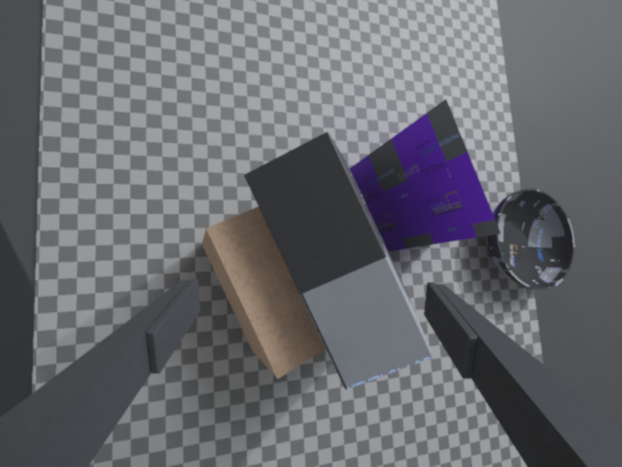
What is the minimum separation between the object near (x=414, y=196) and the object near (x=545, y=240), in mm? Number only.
20
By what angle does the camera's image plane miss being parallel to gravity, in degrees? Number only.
70
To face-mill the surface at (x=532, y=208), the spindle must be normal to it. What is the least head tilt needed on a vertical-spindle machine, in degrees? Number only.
45
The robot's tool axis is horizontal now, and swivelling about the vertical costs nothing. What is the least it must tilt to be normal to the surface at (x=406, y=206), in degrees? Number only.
0
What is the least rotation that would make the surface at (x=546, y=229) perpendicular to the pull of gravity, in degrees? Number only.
46
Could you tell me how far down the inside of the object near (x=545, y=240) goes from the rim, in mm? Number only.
25
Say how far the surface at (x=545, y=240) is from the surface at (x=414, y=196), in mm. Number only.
176
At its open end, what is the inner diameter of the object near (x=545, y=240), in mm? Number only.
78
